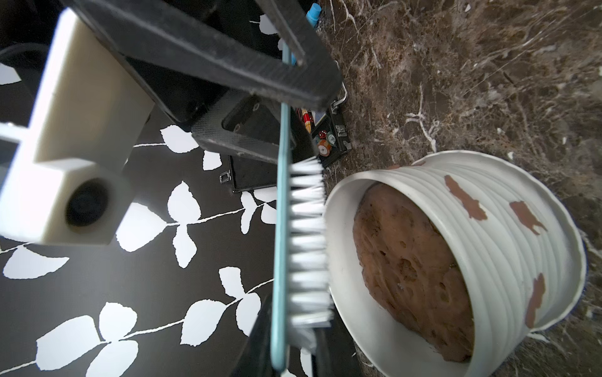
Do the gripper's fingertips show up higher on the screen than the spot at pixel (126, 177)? No.
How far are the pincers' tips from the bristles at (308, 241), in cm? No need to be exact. Close to 4 cm.
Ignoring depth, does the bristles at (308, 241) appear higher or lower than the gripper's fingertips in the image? The bristles at (308, 241) is higher in the image.
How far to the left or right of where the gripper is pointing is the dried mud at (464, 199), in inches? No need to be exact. Roughly 5 in to the right.
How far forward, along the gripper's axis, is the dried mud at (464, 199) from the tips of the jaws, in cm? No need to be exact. Roughly 9 cm ahead of the tips.
